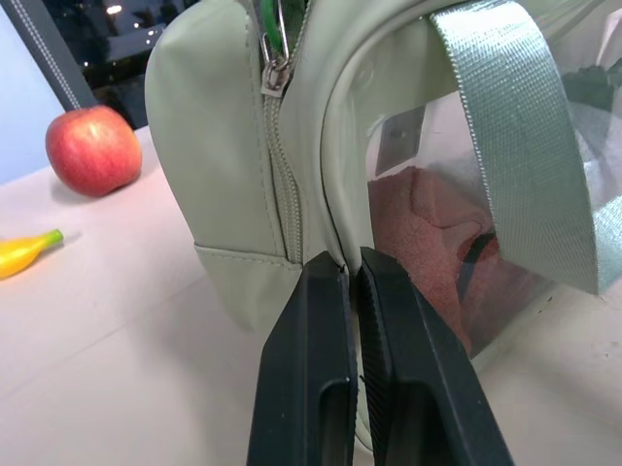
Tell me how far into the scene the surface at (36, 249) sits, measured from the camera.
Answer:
about 31.3 centimeters
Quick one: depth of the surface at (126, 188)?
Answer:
about 40.7 centimeters
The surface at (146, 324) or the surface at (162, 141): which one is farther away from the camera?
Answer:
the surface at (146, 324)
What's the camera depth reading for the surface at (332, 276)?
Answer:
about 7.7 centimeters
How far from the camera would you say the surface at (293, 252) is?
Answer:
about 13.0 centimeters
